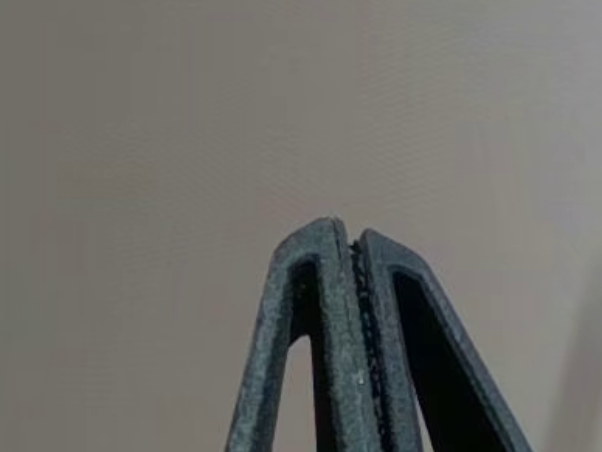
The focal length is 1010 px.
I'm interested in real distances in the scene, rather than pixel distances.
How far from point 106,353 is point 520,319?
0.743 feet

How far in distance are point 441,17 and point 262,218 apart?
129 mm

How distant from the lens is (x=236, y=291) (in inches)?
20.71

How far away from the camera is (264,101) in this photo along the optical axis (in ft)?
1.56

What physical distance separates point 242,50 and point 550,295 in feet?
0.71

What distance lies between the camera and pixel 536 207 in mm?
520

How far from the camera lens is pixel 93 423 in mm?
563

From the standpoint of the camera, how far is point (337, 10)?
1.503ft

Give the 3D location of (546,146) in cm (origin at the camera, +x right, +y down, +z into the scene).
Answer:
(12.0, -3.8, 50.3)

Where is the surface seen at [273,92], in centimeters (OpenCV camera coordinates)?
(-1.3, -6.1, 47.4)

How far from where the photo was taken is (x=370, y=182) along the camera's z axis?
0.50 meters

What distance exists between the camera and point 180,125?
478 mm

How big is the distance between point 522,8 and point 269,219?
15.5 cm

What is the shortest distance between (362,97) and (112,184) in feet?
0.41

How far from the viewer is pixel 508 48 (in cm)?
47.6

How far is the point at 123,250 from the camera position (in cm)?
50.9

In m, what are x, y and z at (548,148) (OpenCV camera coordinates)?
(0.120, -0.037, 0.503)

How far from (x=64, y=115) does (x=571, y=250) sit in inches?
10.56
